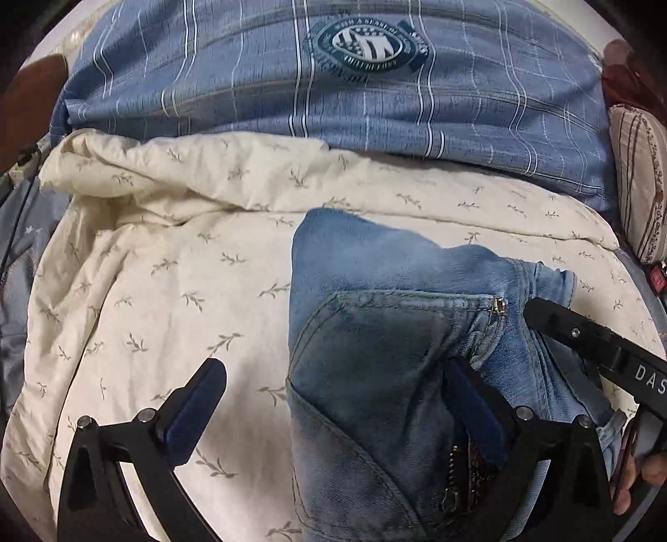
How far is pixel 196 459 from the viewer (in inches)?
4.03

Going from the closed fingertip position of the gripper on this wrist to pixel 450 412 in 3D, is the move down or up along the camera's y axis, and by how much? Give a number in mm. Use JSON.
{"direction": "down", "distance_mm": 19}

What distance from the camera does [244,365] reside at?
0.463 feet

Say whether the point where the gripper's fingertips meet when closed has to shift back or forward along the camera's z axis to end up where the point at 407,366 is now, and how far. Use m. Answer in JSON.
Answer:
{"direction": "back", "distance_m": 0.038}

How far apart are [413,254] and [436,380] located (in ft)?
0.19

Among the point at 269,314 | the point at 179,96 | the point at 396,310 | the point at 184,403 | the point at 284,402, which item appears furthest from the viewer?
the point at 179,96

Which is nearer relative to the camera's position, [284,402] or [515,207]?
[284,402]

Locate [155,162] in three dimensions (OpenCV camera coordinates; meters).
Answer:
(-0.175, -0.122, 0.186)

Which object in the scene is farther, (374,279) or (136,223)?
(136,223)

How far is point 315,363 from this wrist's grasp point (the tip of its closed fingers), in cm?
3.8

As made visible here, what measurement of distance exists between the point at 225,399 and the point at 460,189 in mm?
301

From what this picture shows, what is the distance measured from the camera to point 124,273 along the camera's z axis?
18.5cm

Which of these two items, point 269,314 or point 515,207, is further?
point 515,207

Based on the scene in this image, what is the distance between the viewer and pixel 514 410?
63mm

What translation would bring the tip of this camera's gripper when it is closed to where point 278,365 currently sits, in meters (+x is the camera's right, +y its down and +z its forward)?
(-0.031, 0.012, 0.012)

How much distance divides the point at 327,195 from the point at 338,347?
0.605 feet

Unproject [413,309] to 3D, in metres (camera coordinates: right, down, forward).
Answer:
(0.033, 0.010, 0.099)

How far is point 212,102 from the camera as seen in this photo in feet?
0.69

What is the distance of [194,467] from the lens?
0.10m

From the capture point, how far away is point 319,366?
9.3 centimetres

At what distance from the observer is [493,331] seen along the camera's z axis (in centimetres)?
11.4

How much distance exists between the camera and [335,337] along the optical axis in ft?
0.32

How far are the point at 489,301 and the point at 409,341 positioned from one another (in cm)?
6.0

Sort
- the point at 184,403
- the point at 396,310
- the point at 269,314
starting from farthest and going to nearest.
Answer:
the point at 269,314
the point at 396,310
the point at 184,403

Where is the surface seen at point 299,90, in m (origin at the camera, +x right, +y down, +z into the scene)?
(-0.037, -0.224, 0.228)

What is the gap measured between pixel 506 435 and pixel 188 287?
21.4cm
